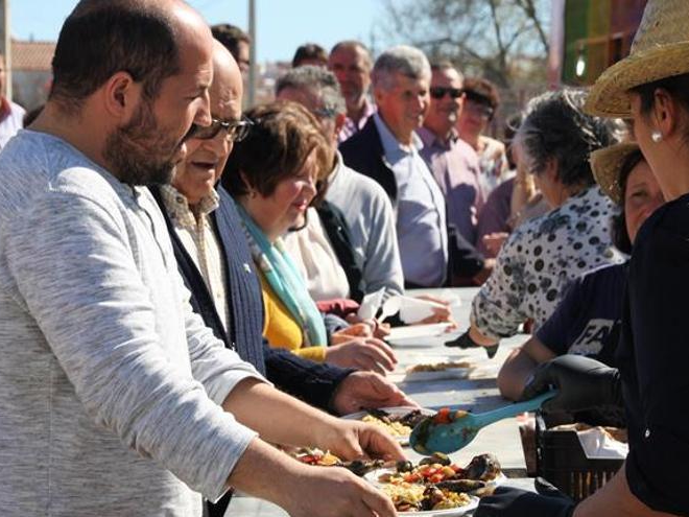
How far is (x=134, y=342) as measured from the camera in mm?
2157

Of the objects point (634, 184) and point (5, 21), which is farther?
point (5, 21)

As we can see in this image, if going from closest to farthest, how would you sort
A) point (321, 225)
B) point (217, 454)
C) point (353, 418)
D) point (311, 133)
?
point (217, 454) < point (353, 418) < point (311, 133) < point (321, 225)

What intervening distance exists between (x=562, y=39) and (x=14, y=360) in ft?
21.3

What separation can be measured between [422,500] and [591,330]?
144cm

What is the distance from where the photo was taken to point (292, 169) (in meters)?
4.48

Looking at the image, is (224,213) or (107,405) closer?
(107,405)

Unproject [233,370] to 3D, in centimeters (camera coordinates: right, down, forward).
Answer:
(-23, 23, 290)

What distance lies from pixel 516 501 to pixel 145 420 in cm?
60

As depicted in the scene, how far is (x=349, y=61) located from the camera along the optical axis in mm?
9050

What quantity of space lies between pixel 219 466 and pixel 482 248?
688 centimetres

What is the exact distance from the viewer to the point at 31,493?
227cm

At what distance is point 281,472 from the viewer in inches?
86.1

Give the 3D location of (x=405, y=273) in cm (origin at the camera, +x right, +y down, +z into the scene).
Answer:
(31, 8, 728)

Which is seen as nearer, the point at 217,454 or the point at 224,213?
the point at 217,454

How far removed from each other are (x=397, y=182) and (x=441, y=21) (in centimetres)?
3433

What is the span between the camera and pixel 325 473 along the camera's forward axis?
221cm

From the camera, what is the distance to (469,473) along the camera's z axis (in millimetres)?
2892

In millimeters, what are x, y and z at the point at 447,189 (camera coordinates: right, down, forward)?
(647, -434, 8922)

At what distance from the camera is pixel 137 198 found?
2.41 metres

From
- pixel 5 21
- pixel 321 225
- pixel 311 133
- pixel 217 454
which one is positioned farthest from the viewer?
pixel 5 21

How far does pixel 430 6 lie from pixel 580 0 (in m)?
33.1

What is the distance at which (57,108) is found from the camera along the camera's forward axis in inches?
93.0
